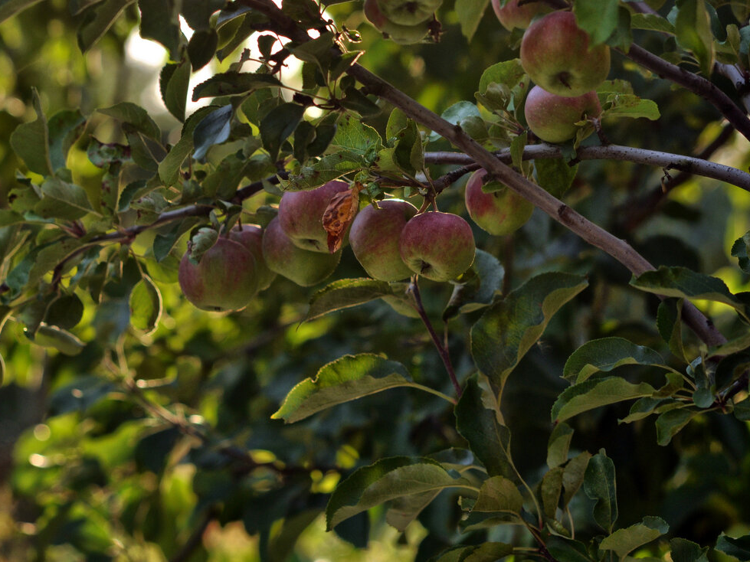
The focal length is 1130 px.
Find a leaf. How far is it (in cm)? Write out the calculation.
Pixel: (387, 485)
Edge pixels: (326, 504), (466, 480)
Span in pixels = sqrt((466 - 326)**2 + (504 - 480)**2) = 142 px
Actual span ~ 8.9 cm
Depth = focal length * actual span / span in pixels = 1130 * 8.9 / 142 = 70.8 cm
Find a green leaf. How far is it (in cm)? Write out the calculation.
Pixel: (342, 384)
Edge pixels: (272, 414), (401, 364)
Span in pixels = sqrt((401 - 272)**2 + (414 - 364)**2) = 138 px
Actual span ~ 9.3 cm
Depth = focal length * actual span / span in pixels = 1130 * 9.3 / 138 = 76.2 cm
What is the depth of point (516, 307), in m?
0.779
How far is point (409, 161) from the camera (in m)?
0.696
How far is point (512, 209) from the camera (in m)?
0.759
